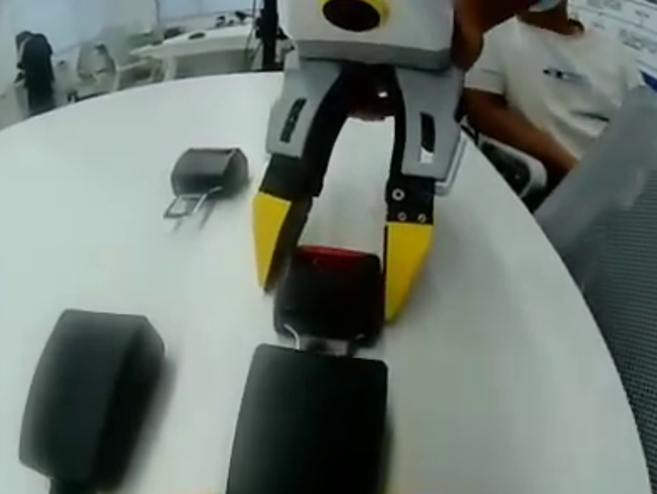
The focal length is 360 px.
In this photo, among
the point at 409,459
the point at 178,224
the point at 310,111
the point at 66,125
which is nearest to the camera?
the point at 409,459

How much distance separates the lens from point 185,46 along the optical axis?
5.156 feet

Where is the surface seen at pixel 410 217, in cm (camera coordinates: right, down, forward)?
(4.0, -1.5, 17.1)

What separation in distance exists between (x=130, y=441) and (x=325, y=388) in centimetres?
8.4

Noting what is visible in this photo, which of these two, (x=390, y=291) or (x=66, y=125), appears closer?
(x=390, y=291)

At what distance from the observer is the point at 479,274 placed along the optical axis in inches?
8.41

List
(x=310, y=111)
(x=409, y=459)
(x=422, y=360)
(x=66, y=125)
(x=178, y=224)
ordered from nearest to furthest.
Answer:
(x=409, y=459) → (x=422, y=360) → (x=310, y=111) → (x=178, y=224) → (x=66, y=125)

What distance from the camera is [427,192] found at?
0.560 feet

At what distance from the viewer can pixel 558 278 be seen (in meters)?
0.224

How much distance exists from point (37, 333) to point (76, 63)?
13.483ft

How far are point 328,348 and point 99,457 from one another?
108 millimetres

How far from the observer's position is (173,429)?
12.0 centimetres

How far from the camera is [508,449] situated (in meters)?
0.124

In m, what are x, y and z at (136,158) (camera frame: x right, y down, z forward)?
(-0.192, -0.102, 0.326)

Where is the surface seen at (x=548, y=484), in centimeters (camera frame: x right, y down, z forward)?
(10.4, 9.6, 11.0)

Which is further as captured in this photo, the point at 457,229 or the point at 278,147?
the point at 457,229

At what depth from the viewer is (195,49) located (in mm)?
1582

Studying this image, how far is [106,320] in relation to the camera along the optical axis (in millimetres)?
127

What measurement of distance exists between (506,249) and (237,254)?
0.188 metres

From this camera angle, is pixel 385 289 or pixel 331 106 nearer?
pixel 385 289

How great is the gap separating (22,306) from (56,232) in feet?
0.269

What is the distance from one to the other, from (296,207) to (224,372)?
0.304 ft

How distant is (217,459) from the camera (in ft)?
0.371
